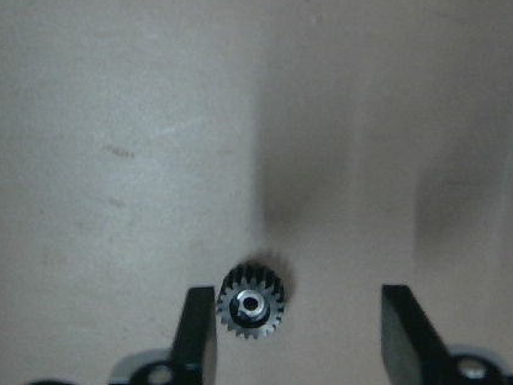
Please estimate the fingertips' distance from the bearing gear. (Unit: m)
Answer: 0.031 meters
